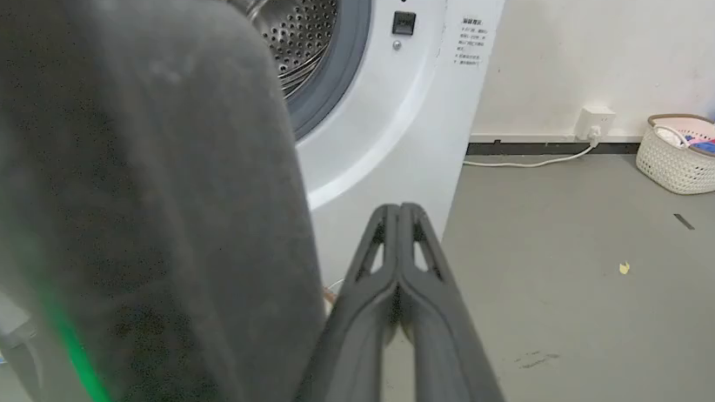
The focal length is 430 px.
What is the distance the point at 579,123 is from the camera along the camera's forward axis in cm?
118.8

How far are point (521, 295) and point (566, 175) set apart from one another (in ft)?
1.691

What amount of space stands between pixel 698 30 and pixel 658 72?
0.146m

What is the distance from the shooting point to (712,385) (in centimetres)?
64.1

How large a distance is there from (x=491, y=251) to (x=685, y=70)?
2.862 feet

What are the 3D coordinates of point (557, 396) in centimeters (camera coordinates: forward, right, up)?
(62.3, 30.6, -30.1)

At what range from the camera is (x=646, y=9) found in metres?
0.998

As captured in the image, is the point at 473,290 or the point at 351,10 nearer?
the point at 351,10

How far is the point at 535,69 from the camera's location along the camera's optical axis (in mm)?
1043

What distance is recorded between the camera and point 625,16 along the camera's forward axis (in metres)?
1.005

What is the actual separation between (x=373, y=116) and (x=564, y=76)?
0.850 meters

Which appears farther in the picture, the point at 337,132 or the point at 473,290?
the point at 473,290

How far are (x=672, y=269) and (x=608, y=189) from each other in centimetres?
29.8

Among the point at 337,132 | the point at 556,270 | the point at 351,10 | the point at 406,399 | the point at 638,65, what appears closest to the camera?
the point at 351,10

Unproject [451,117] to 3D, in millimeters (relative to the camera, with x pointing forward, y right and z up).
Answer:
(464, 104, 92)

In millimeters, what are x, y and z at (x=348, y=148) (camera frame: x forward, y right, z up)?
(488, -9, 60)

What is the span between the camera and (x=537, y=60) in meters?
1.029

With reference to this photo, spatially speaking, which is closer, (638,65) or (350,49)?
(350,49)

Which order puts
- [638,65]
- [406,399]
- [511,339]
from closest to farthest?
1. [406,399]
2. [511,339]
3. [638,65]

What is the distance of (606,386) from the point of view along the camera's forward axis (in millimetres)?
638

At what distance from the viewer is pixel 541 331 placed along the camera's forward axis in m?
0.719

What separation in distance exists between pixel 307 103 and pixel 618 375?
652 millimetres

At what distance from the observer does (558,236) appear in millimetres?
926
